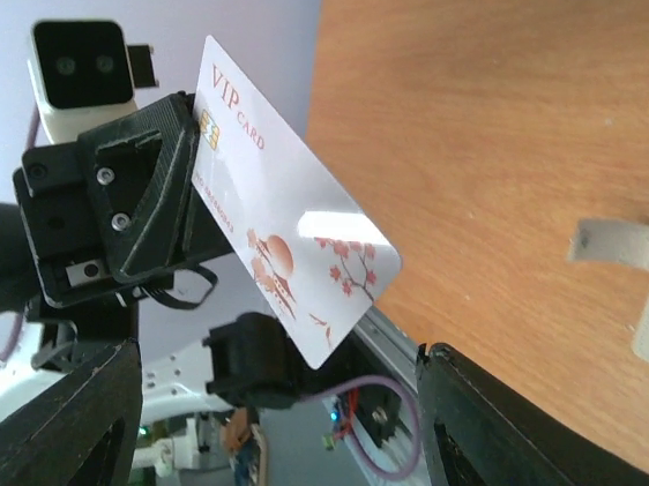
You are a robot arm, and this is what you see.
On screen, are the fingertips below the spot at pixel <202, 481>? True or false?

False.

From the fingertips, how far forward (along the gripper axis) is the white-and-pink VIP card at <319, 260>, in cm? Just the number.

2.4

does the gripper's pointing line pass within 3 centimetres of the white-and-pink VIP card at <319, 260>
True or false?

True.

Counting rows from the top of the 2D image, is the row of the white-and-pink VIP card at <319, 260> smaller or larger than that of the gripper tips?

Smaller.

